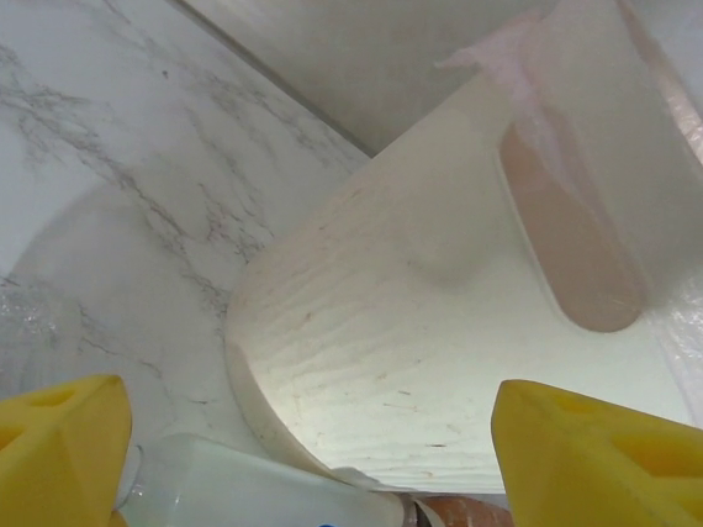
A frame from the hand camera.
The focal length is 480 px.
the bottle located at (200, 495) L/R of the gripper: Left.
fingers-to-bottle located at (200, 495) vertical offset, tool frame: 16.7 centimetres down.
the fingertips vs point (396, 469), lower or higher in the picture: Higher.
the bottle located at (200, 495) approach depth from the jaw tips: 9.0 centimetres.
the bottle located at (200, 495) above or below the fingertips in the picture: Below.
